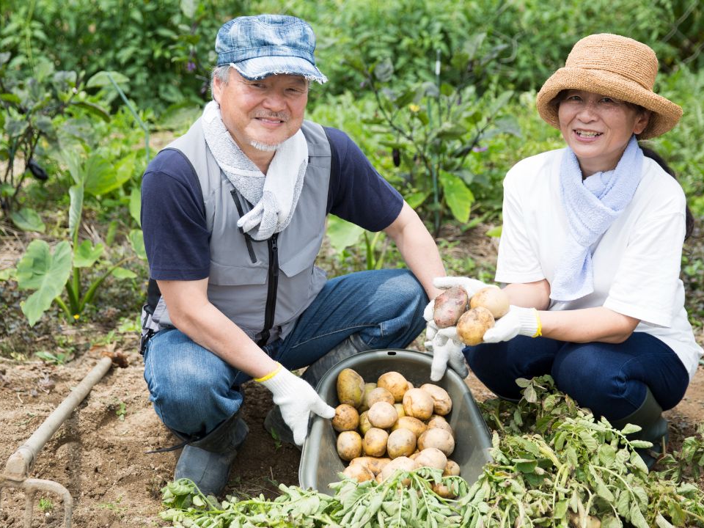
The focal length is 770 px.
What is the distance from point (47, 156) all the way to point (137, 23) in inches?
71.9

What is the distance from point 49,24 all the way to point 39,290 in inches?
118

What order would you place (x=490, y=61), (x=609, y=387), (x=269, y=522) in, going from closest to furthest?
(x=269, y=522) → (x=609, y=387) → (x=490, y=61)

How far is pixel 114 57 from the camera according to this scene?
507cm

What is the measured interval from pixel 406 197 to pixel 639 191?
1.62 meters

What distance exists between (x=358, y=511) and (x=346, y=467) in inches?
18.5

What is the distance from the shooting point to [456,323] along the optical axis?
213cm

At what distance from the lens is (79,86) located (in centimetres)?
359

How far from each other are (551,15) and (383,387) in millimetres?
4147

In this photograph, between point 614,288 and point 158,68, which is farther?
point 158,68

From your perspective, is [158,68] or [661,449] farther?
[158,68]

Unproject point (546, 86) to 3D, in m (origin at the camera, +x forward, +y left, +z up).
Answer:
(2.12, -0.53, 0.49)

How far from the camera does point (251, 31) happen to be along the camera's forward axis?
193 cm

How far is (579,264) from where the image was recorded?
7.06 feet

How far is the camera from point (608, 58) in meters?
2.03

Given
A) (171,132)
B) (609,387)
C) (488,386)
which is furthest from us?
(171,132)

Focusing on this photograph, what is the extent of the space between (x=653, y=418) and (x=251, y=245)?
4.08 ft

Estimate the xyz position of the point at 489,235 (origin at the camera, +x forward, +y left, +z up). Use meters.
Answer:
(3.47, -0.62, 0.13)

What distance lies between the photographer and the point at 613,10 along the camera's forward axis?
569cm

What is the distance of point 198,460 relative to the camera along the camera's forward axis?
7.21ft

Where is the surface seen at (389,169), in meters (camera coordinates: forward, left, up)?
(3.98, -0.19, 0.49)

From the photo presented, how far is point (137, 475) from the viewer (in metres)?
2.30
